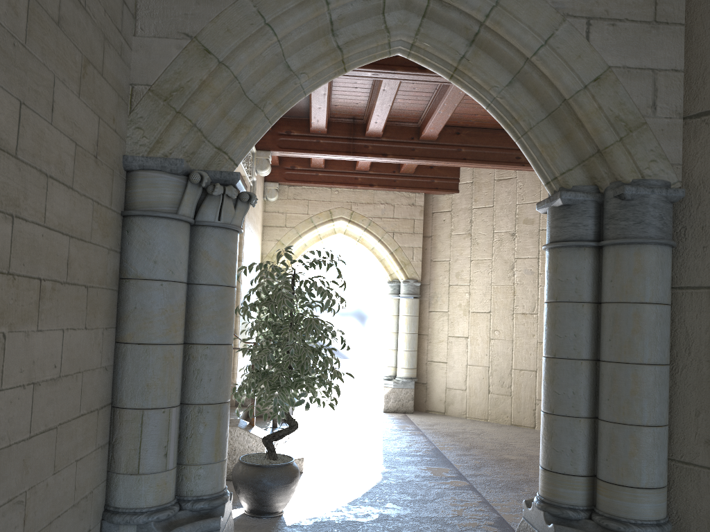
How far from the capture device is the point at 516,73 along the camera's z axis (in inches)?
98.3

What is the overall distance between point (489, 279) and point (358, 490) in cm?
416

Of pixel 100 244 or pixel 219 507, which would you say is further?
pixel 219 507

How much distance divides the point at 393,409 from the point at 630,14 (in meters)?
6.24

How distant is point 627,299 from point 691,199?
493 millimetres

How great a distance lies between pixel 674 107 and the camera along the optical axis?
2408 millimetres

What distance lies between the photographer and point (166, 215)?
7.31ft

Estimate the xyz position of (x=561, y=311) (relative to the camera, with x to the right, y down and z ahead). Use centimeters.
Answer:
(85, 7, 252)

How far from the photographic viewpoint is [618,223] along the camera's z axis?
2.40 m

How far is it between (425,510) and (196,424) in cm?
203

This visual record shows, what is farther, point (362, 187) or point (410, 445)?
point (362, 187)

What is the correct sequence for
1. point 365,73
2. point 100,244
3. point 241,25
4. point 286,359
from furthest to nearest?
point 365,73, point 286,359, point 241,25, point 100,244

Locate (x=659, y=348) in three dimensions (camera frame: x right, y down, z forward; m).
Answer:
(1.15, 0.21, 2.33)

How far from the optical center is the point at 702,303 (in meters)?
2.37

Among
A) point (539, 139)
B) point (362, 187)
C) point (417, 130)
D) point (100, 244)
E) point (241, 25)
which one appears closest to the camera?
point (100, 244)

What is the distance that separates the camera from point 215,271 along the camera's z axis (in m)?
2.41

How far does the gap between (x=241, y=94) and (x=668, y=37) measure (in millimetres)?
1694

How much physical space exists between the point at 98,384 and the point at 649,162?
2196 mm

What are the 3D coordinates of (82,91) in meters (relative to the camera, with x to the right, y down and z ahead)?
(-0.81, -0.60, 1.83)

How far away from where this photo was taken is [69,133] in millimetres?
1746

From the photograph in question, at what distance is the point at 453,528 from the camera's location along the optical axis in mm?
3544

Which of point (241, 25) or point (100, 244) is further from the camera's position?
point (241, 25)

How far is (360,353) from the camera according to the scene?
392 inches
